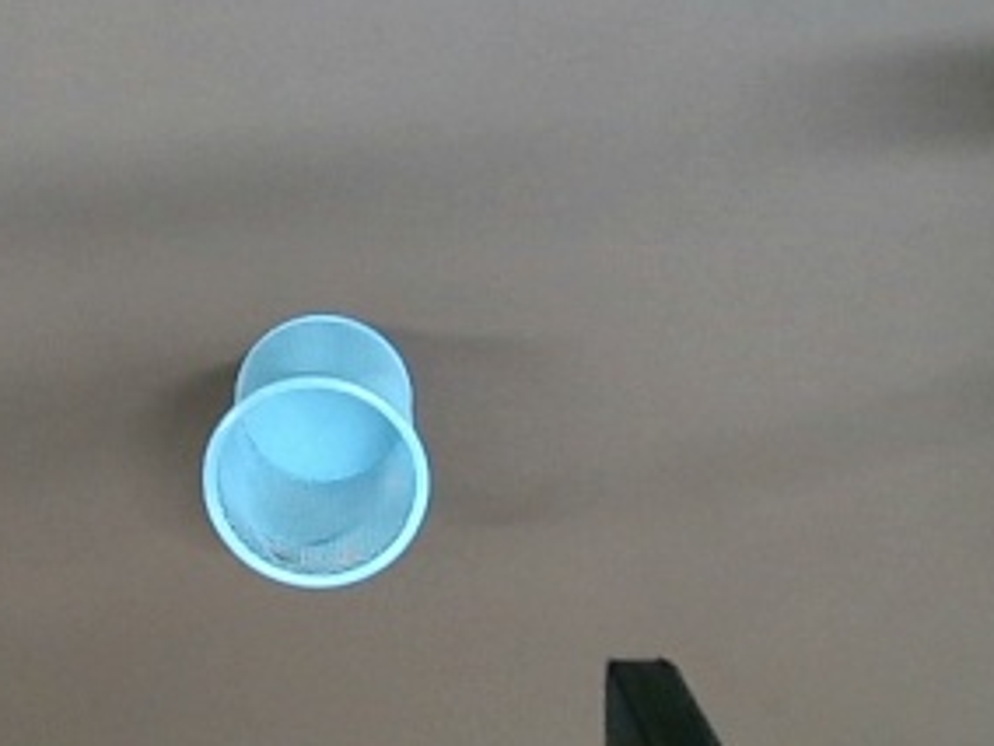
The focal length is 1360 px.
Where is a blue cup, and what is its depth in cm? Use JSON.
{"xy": [316, 467], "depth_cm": 62.6}
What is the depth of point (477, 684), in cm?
65.7
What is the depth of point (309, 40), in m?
0.606
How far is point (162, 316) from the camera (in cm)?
63.2
